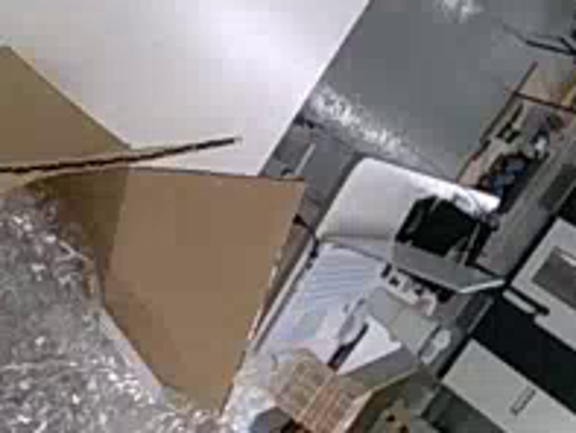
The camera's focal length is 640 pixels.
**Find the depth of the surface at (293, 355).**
~1.25m.

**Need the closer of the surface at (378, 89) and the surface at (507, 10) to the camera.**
The surface at (378, 89).

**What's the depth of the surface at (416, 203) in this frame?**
~1.36m.

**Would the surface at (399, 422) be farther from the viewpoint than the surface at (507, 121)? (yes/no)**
Yes.

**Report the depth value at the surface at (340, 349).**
~1.62m.

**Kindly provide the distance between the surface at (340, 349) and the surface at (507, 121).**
~3.33m.

